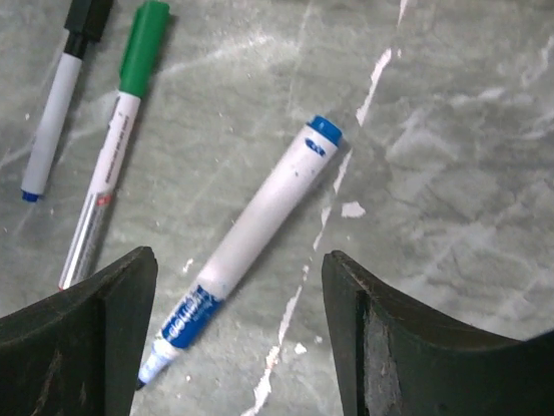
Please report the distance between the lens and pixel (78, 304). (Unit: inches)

3.7 inches.

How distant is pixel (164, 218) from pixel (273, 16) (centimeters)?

9.8 centimeters.

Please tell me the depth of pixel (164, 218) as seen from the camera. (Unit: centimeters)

19.1 centimeters.

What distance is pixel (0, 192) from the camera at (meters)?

0.212 meters.

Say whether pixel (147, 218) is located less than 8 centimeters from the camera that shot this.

No.

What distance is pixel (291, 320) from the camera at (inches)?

7.0 inches.

